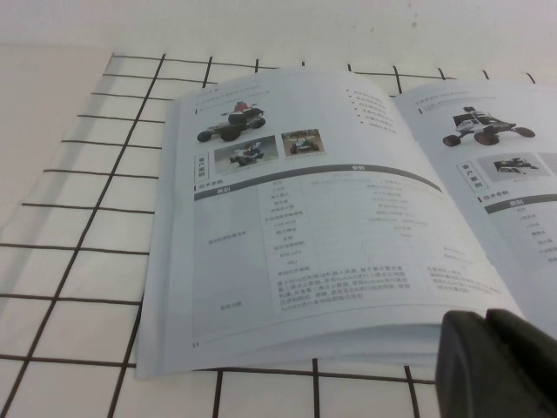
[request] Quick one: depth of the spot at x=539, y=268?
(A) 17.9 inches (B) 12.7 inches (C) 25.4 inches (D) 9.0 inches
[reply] B
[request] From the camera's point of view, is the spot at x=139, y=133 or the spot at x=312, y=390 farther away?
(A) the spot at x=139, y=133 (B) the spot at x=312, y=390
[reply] A
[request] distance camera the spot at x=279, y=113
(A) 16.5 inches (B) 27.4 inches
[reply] A
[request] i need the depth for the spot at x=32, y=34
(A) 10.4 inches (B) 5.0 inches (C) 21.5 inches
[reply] C
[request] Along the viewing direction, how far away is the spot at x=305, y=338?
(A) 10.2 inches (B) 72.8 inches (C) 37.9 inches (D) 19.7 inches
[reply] A
